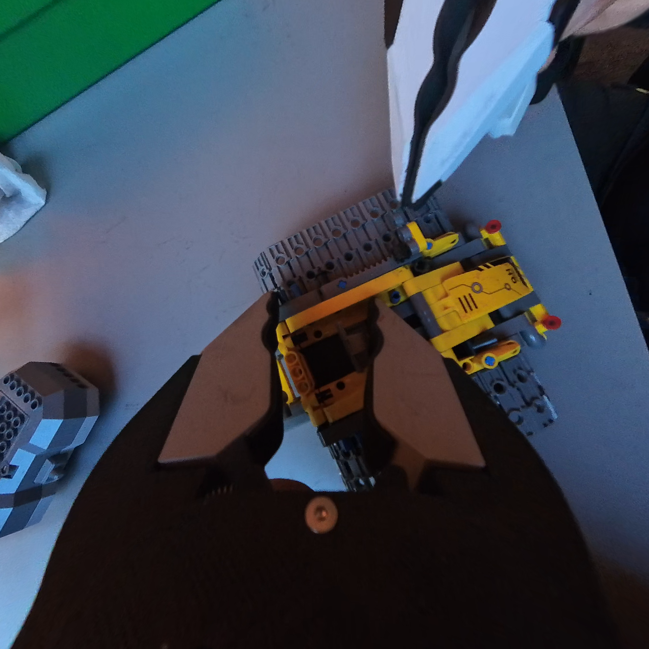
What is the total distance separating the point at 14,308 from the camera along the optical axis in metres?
0.221

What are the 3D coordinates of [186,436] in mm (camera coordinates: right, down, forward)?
(-34, 28, 67)

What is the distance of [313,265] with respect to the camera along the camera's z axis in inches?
6.32

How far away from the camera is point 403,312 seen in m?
0.145

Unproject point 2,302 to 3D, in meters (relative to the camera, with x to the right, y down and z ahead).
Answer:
(-0.262, -0.018, 0.222)

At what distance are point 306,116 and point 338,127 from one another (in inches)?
1.14

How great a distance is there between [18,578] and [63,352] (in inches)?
6.32

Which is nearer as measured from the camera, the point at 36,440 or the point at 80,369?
the point at 36,440

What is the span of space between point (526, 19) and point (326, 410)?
0.533 ft

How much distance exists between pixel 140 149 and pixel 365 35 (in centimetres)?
21.2

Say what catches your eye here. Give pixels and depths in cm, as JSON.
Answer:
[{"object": "green mat", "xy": [70, 45], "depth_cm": 21.2}, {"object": "crawler", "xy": [452, 302], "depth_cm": 13.6}, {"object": "table", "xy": [211, 168], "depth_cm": 22.3}]

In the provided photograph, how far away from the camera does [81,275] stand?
0.722 ft

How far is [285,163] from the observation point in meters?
0.219

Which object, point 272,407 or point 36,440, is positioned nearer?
point 272,407

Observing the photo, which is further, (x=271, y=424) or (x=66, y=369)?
(x=66, y=369)

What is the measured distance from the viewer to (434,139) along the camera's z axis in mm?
108

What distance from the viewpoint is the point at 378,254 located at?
0.520ft

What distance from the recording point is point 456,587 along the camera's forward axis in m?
0.042
